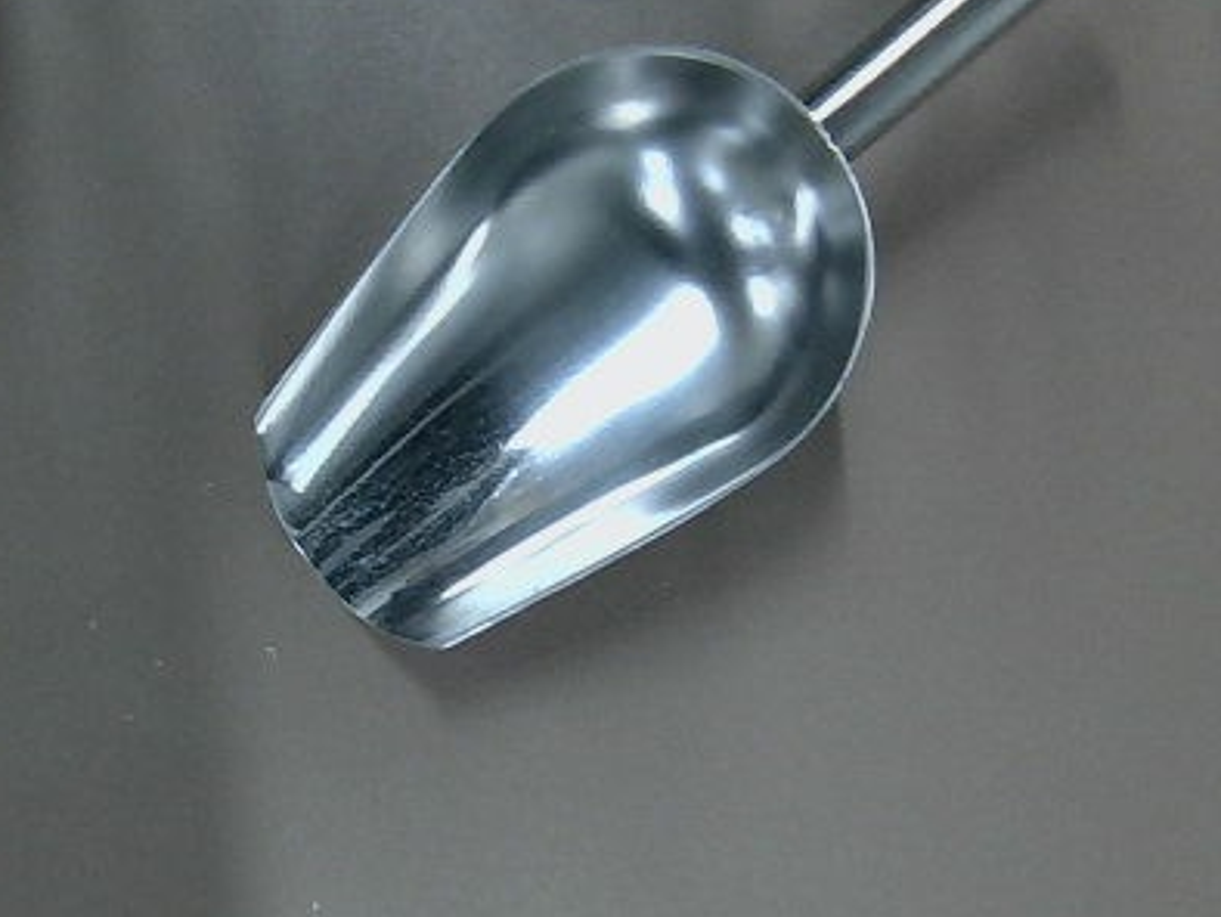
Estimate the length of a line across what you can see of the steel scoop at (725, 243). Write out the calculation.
Physical span ≈ 9.1 cm
Edge pixels: (554, 73), (850, 368)
Span in pixels = √((850 - 554)² + (368 - 73)²) = 418 px
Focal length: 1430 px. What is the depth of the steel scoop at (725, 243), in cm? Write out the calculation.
Distance = focal length · physical span / span in pixels = 1430 · 9.1 / 418 = 31.1 cm
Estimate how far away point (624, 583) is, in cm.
35.0
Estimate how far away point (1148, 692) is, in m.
0.35
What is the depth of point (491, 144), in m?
0.32
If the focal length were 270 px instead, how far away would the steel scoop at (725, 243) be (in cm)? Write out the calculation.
Distance = focal length · physical span / span in pixels = 270 · 9.1 / 418 = 5.9 cm
